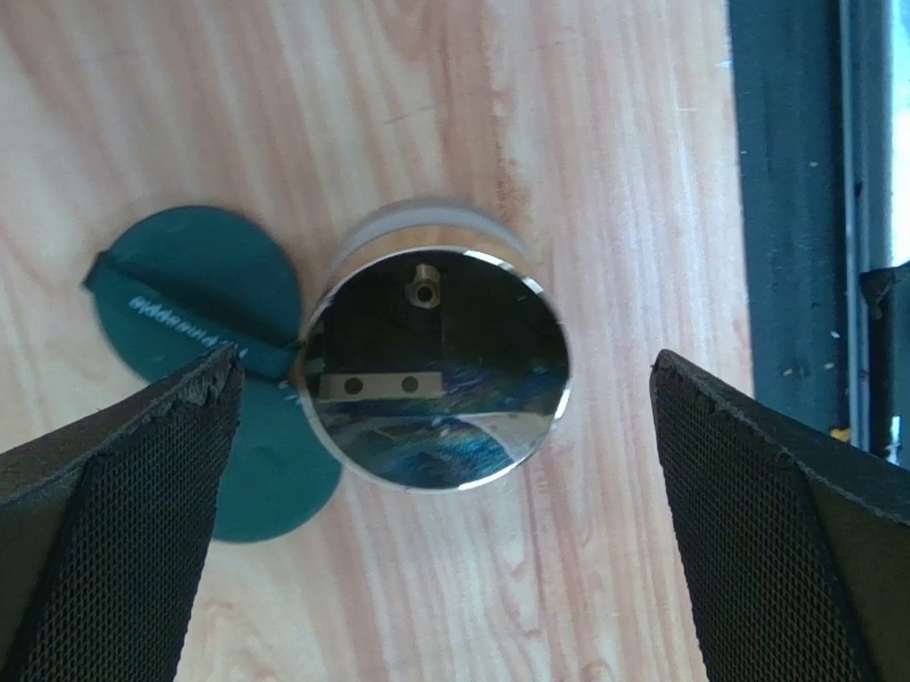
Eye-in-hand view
Input: In standard image pixel coordinates, would the check x(the dark green twin-disc compact at (197,308)) < x(the small round gold-rimmed jar at (438,347)) pass?
Output: Yes.
Input: Which way would a fan aimed from the small round gold-rimmed jar at (438,347) at the black rail at (808,117) push the air, left or right as seen by the camera?
Output: Right.
Input: Which way would a fan aimed from the black rail at (808,117) at the dark green twin-disc compact at (197,308) push the air, left or right as seen by the camera?
Output: Left.
Input: With y measured downward from the top of the image, whose center has the lower y number, the small round gold-rimmed jar at (438,347) or the black rail at (808,117)?
Output: The black rail.
Input: Once the picture is rotated 180 degrees, which would have the smaller top-origin y pixel value, the black rail at (808,117) or the dark green twin-disc compact at (197,308)?
Output: The dark green twin-disc compact.
